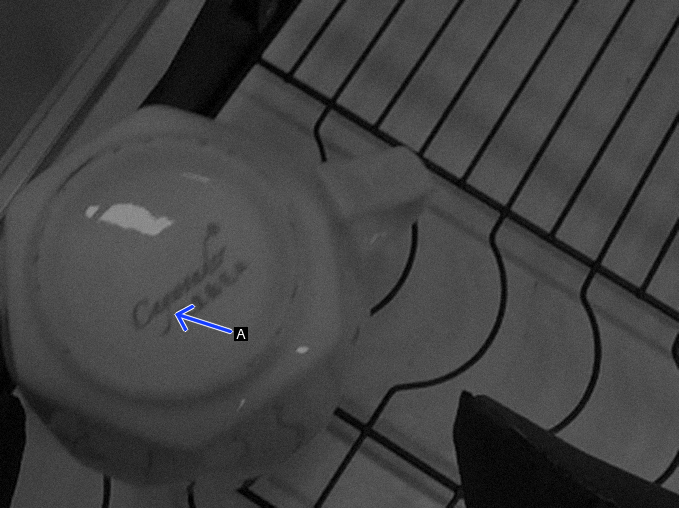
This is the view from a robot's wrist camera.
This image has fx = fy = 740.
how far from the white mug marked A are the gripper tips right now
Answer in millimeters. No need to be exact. Looks like 37 millimetres.
